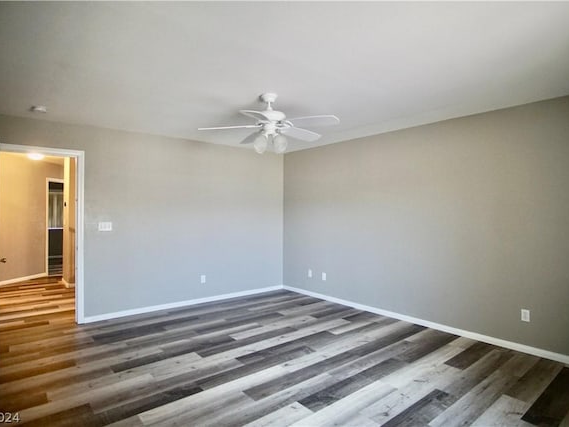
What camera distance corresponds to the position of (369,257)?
5.03 m

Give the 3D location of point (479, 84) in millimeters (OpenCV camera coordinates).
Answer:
(1719, -1139, 3040)

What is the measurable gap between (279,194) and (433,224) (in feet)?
9.64

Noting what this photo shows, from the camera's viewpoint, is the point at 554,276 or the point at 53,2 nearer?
the point at 53,2

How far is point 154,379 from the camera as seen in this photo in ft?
9.47

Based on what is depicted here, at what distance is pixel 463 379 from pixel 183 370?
2.46 metres

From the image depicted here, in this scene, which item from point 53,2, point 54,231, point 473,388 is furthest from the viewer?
point 54,231

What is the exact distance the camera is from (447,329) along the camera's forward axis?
4165 mm

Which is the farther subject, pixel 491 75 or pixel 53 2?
pixel 491 75

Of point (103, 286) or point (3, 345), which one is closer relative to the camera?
point (3, 345)

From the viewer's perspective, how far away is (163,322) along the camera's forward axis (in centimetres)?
440

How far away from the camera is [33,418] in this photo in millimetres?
2316

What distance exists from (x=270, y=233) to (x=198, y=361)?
326 centimetres

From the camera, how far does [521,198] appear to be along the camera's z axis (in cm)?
358

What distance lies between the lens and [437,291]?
4.26 metres

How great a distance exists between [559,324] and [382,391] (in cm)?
201

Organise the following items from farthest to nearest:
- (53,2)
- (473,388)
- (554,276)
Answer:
1. (554,276)
2. (473,388)
3. (53,2)

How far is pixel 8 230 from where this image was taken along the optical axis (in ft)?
21.9

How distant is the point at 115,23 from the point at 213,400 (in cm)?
268

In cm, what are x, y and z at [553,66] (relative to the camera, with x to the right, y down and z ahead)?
(209, -115, 269)

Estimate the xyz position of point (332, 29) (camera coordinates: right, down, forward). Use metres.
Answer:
(0.30, -1.15, 2.14)

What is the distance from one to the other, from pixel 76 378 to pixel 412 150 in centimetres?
445

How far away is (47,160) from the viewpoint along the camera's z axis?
7.44 meters
